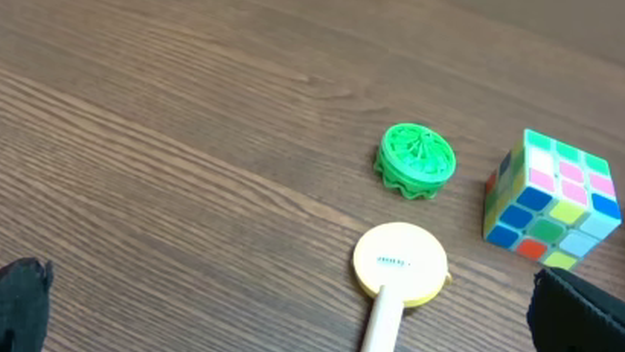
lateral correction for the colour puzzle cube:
15.4 centimeters to the right
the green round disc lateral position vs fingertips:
8.1 centimeters to the right
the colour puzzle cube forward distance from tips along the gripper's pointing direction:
16.2 centimeters
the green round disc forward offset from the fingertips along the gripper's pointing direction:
21.0 centimeters
